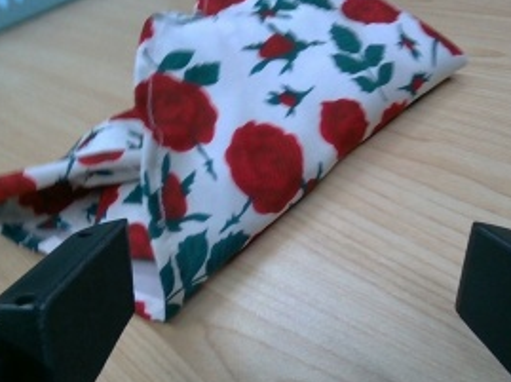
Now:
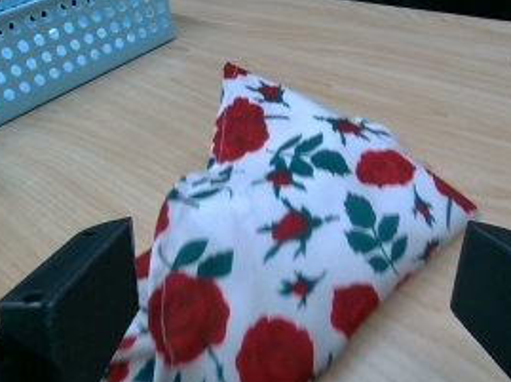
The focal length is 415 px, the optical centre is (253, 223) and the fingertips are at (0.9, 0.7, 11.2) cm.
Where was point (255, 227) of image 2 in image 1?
[241, 45]
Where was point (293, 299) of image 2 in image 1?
[281, 108]
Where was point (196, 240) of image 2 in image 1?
[182, 50]
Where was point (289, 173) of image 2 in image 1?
[274, 10]
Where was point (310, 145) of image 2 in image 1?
out of view
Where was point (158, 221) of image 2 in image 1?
[143, 32]
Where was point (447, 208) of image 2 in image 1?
[433, 46]
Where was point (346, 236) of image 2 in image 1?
[332, 58]
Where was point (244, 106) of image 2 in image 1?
out of view
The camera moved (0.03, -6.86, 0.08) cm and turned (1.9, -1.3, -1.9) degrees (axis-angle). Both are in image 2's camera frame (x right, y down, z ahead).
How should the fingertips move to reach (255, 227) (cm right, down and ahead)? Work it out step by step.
In image 1: (241, 45)
Lens distortion: small
Corrected for the turn = (241, 45) rotated by (-1.9, 1.3, 1.9) degrees = (256, 61)
Disparity in y = 61 - 227 = -166 px
Pixels from centre = 61 - 223 = -162 px
Depth = (focal length * move down - pixels from centre * move ahead) / disparity = (415 * (-6.86) - (-162) * 0.08) / (-166) = (-2846.9 - (-12.96)) / (-166) = -2833.94 / (-166) = 17.1 cm
Right of the camera = (x - centre x) * depth / focal length = (255 - 253) * 17.1 / 415 = 0.1 cm
Down from the camera = (y - centre y) * depth / focal length = (227 - 223) * 17.1 / 415 = 0.2 cm
From the fingertips = (right, down, depth) - fingertips = (0.1, 0.2, 17.1) - (0.9, 0.7, 11.2) = (-0.8, -0.5, 5.9) cm
Between the fingers? no
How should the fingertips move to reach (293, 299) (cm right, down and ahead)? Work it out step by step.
In image 1: (281, 108)
Lens distortion: small
Corrected for the turn = (281, 108) rotated by (-1.9, 1.3, 1.9) degrees = (294, 124)
Disparity in y = 124 - 299 = -175 px
Pixels from centre = 124 - 223 = -99 px
Depth = (focal length * move down - pixels from centre * move ahead) / disparity = (415 * (-6.86) - (-99) * 0.08) / (-175) = (-2846.9 - (-7.92)) / (-175) = -2838.98 / (-175) = 16.2 cm
Right of the camera = (x - centre x) * depth / focal length = (293 - 253) * 16.2 / 415 = 1.6 cm
Down from the camera = (y - centre y) * depth / focal length = (299 - 223) * 16.2 / 415 = 3.0 cm
From the fingertips = (right, down, depth) - fingertips = (1.6, 3.0, 16.2) - (0.9, 0.7, 11.2) = (0.7, 2.3, 5.0) cm
Between the fingers? no
